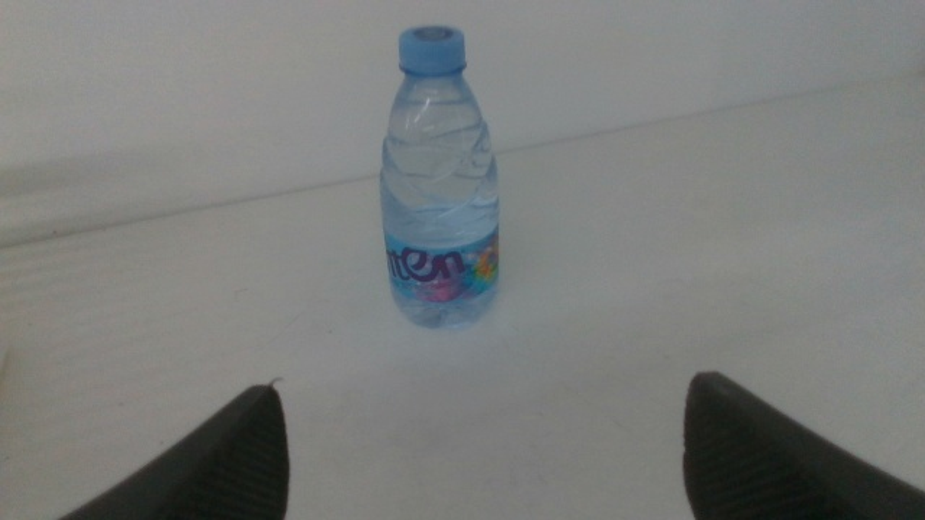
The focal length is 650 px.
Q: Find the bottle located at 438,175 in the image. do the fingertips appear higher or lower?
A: lower
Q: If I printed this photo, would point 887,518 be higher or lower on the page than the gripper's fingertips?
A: lower
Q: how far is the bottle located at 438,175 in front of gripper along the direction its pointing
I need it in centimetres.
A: 22.0
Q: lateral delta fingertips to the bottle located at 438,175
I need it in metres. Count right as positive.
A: -0.016
